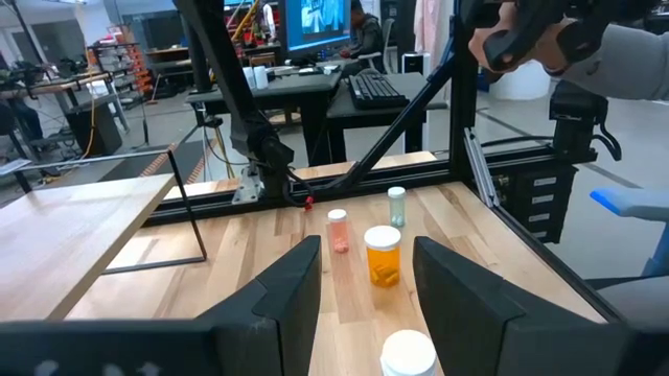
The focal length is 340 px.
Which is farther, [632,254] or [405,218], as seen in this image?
[632,254]

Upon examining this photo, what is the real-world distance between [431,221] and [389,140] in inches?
6.52

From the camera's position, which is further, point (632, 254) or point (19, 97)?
point (19, 97)

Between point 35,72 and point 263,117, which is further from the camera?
point 35,72

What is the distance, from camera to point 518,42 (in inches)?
11.09

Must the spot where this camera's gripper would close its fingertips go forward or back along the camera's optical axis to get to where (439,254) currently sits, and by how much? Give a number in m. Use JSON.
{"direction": "back", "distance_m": 0.020}

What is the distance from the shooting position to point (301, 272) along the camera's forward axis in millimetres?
78

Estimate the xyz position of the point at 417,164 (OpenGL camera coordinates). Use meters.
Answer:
(0.166, 0.055, -0.704)

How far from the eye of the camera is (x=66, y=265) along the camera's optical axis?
0.282 m

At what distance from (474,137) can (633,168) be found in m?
2.329

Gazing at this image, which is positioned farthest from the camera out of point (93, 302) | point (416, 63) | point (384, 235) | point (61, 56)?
point (61, 56)

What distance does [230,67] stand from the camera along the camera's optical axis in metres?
0.516

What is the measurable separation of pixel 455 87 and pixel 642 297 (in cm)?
47.5

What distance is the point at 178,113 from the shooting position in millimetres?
4711

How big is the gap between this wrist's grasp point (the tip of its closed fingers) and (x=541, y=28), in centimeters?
27.3

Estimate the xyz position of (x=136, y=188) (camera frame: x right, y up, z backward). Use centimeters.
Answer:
(-25.3, 0.3, -42.3)

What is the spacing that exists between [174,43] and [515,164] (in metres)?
4.892

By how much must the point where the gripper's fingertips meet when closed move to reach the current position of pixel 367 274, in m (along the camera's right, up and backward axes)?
(0.030, -0.091, -0.341)

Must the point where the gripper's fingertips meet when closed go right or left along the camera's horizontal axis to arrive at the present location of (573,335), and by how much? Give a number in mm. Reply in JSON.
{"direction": "right", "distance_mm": 20}

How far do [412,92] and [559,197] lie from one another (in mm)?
520

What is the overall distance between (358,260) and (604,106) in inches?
21.03

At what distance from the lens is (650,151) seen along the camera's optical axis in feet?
7.838

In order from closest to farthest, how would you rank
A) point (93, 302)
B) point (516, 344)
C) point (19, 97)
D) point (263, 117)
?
1. point (516, 344)
2. point (93, 302)
3. point (263, 117)
4. point (19, 97)

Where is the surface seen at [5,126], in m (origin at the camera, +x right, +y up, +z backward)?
(-3.097, 0.600, -3.133)

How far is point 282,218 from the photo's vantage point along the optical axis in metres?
0.605

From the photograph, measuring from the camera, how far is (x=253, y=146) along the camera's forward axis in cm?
57.9

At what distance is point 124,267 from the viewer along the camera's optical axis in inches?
20.62
